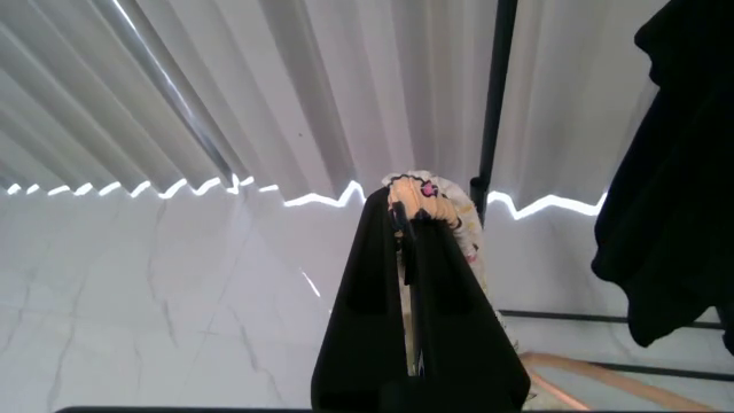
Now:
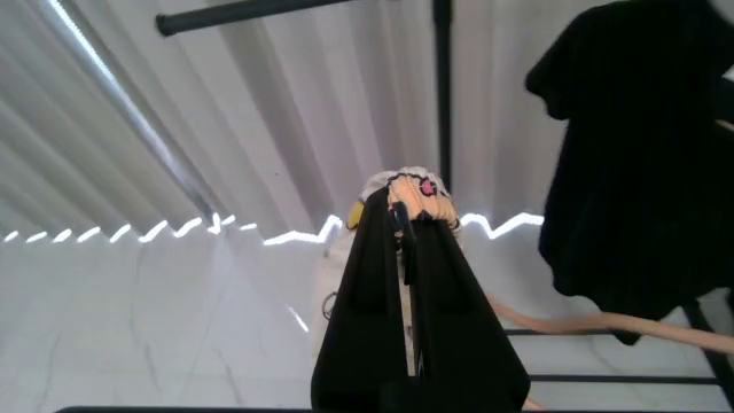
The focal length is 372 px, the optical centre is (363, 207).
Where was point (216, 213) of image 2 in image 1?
[234, 174]
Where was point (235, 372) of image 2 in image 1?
[250, 333]
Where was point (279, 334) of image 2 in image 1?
[294, 299]
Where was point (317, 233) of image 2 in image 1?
[337, 198]
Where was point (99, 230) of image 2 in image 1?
[119, 185]
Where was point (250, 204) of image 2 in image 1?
[271, 165]
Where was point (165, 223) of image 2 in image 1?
[184, 181]
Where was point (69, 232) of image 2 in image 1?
[89, 186]
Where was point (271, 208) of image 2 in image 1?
[292, 169]
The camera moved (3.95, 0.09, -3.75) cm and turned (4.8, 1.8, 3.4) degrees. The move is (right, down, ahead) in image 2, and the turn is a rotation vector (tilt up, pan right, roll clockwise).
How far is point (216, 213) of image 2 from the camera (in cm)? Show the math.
Same point in image 1: (234, 174)
Lens distortion: small
Corrected for the turn = (234, 174) rotated by (-4.8, -1.8, -3.4) degrees = (220, 213)
Parallax in x = 220 - 216 = 4 px, too small to triangulate
Depth by eye ≈ 168.2 cm
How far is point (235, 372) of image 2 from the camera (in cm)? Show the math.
Same point in image 1: (250, 333)
Lens distortion: small
Corrected for the turn = (250, 333) rotated by (-4.8, -1.8, -3.4) degrees = (242, 378)
Parallax in x = 242 - 235 = 7 px, too small to triangulate
Depth by eye ≈ 129.6 cm
